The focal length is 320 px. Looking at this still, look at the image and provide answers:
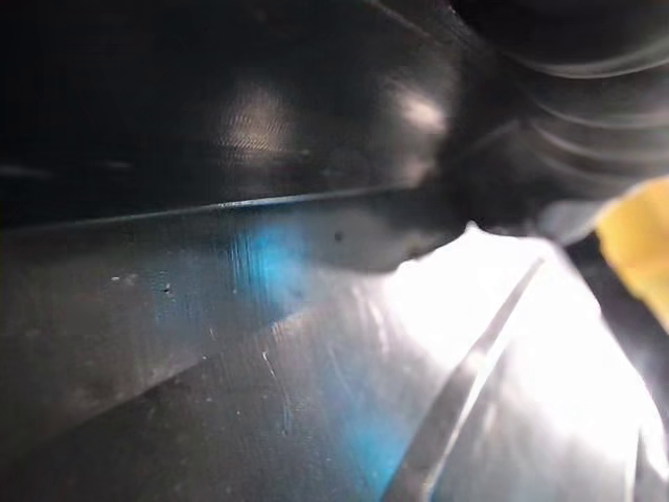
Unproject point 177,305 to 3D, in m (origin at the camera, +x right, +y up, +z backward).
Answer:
(-0.044, -0.011, -0.082)

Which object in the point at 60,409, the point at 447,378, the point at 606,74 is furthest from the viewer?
the point at 447,378

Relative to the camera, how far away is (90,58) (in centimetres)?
6.6

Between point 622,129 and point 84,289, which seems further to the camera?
point 622,129

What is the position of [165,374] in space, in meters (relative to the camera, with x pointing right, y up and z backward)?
(-0.042, -0.026, -0.074)

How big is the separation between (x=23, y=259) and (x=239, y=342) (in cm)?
5.0

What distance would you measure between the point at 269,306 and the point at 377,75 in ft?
0.26

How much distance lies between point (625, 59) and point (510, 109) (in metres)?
0.07

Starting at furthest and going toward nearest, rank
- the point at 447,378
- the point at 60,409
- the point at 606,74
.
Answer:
1. the point at 447,378
2. the point at 606,74
3. the point at 60,409

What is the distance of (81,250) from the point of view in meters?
0.07

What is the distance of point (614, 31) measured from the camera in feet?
0.24

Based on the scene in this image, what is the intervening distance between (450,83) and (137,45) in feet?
0.29

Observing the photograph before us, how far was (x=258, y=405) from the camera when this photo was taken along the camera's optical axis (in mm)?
83

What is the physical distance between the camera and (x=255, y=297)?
0.316 ft

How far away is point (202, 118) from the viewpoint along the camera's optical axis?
86 millimetres

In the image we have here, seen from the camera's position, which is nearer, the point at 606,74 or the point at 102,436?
the point at 102,436

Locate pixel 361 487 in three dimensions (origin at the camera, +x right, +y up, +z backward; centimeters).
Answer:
(0.4, -6.2, -8.7)

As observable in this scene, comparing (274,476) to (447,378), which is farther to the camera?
(447,378)

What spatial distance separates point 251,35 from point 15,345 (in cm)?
8.1

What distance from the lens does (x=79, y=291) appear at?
0.07 meters

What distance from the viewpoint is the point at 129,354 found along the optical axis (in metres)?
0.07

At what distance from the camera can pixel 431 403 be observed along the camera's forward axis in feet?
0.39
